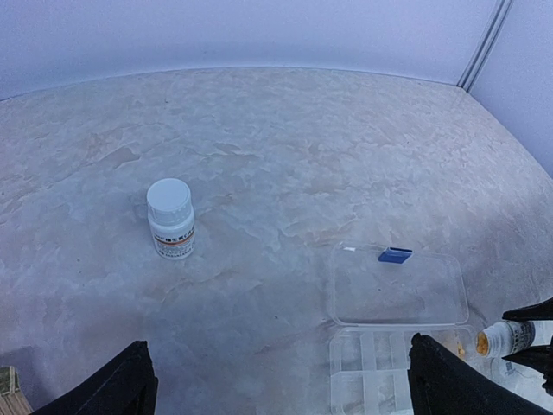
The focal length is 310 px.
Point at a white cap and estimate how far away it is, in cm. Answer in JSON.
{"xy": [169, 207], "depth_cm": 18.3}
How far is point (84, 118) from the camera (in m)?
0.310
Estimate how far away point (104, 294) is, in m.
0.191
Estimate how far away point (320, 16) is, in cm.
45.8
